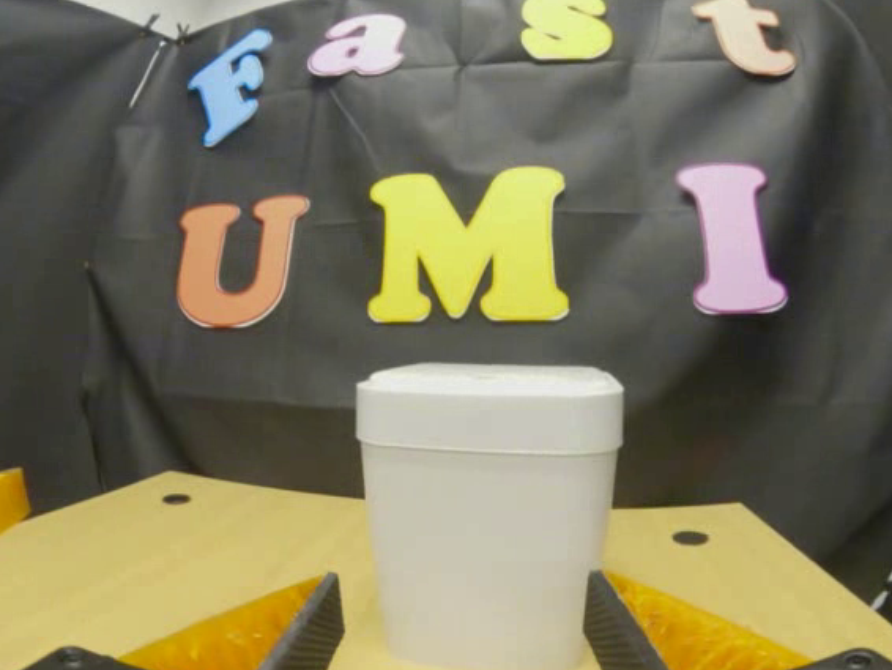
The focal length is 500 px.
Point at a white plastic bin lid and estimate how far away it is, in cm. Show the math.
Location: (462, 407)
Endpoints: (356, 405), (621, 411)
Span in the image = sqrt((621 - 356)^2 + (411 - 405)^2) = 265 px
Actual span: about 19.4 cm
Distance from the camera = focal length * actual span / span in the image = 500 * 19.4 / 265 = 36.6 cm
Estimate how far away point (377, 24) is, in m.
0.906
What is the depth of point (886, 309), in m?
0.672
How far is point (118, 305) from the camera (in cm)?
92.4
